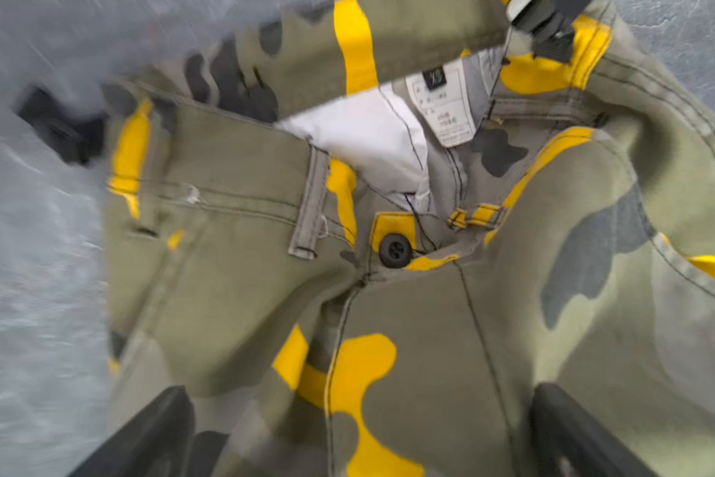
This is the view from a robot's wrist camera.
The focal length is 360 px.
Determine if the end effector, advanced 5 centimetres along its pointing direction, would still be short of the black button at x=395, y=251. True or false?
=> true
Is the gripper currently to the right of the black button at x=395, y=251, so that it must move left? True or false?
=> false
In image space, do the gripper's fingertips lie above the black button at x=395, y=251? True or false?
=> false
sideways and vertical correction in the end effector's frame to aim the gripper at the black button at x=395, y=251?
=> 2.5 centimetres to the right, then 2.1 centimetres down
